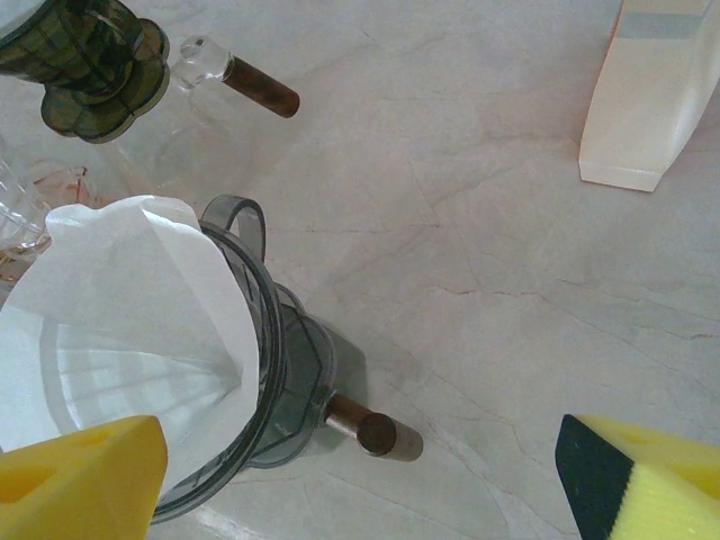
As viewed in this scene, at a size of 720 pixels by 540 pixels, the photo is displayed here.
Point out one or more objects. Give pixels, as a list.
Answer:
- grey dripper (295, 366)

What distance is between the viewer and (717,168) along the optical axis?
11.37 inches

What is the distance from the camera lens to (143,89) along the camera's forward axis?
27.3 centimetres

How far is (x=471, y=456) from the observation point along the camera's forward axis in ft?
0.89

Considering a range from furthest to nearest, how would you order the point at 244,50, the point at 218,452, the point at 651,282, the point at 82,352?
the point at 244,50
the point at 651,282
the point at 82,352
the point at 218,452

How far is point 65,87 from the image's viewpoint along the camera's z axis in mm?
256

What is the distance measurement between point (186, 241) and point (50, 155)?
1.330ft

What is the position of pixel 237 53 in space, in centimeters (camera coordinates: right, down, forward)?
(-11.4, -21.3, 42.8)

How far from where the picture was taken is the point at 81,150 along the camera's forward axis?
44.0cm

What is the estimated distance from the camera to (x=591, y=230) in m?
0.30

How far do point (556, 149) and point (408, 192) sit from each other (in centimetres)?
11.1

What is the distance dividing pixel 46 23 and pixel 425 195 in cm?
24.4

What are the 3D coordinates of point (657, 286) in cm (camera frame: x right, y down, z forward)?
(19.1, 0.9, 27.6)

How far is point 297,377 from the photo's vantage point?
214mm

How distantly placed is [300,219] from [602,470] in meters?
0.30

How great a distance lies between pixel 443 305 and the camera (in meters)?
0.30

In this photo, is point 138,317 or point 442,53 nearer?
point 138,317
